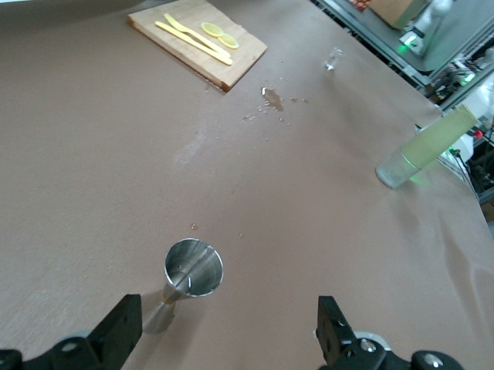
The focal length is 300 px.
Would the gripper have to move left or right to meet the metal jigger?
left
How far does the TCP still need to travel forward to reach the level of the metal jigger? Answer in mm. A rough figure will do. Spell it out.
eighty-four millimetres
